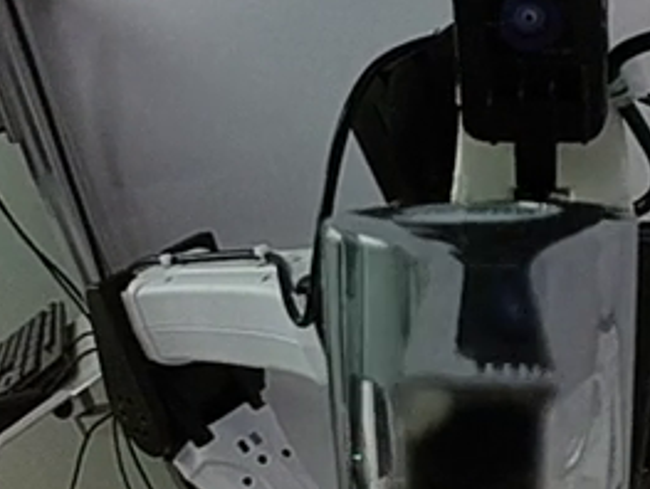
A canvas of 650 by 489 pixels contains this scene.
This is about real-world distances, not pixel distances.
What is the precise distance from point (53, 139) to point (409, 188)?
49.5 cm

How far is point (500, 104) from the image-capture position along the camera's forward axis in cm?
19.5

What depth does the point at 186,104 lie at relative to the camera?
67.8 centimetres

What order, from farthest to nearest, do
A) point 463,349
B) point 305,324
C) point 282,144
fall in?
point 282,144 > point 305,324 > point 463,349

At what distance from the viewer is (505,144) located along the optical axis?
208 millimetres

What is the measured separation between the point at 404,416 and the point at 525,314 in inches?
0.55

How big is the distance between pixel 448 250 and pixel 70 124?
2.329 feet

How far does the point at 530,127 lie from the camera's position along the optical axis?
19.6cm

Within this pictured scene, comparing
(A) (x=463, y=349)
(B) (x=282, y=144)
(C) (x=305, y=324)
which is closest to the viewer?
(A) (x=463, y=349)

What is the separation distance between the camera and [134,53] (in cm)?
68.4

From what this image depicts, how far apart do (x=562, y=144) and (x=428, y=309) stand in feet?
0.469

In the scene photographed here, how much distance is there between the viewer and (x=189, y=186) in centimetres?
70.2

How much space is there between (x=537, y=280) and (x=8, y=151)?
0.914m

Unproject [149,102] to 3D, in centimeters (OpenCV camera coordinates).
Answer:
(-14.7, -11.4, 69.2)

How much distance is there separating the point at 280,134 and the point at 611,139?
462 mm

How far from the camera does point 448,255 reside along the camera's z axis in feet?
0.243

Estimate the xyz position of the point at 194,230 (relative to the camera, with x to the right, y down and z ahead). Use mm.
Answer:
(-110, -10, 712)

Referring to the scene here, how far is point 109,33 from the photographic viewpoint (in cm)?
69.0

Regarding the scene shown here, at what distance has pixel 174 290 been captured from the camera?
18.18 inches

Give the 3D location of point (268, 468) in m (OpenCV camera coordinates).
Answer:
(-0.037, 0.137, 0.513)

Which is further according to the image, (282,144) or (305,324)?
(282,144)
